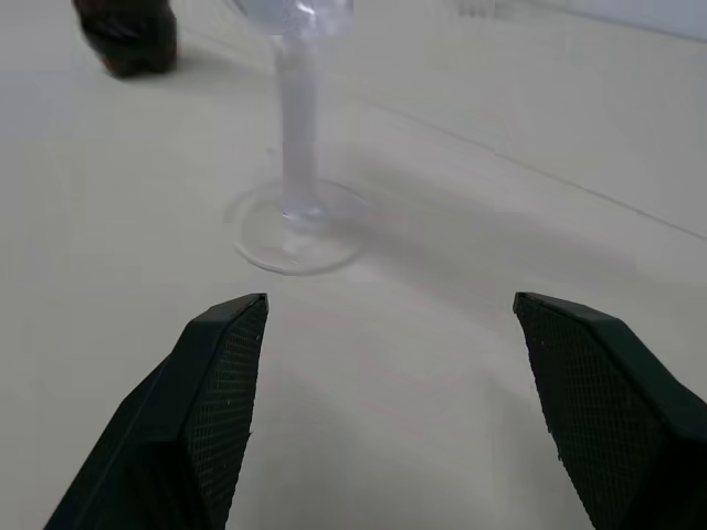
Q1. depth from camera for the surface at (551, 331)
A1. Maybe 8.5 centimetres.

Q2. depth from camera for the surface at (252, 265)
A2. Maybe 18.8 centimetres.

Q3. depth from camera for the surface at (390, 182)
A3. Maybe 23.5 centimetres.

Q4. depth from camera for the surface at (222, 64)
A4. Maybe 33.6 centimetres.

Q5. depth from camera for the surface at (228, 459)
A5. Maybe 7.2 centimetres.

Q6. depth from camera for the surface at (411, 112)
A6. Maybe 29.9 centimetres.

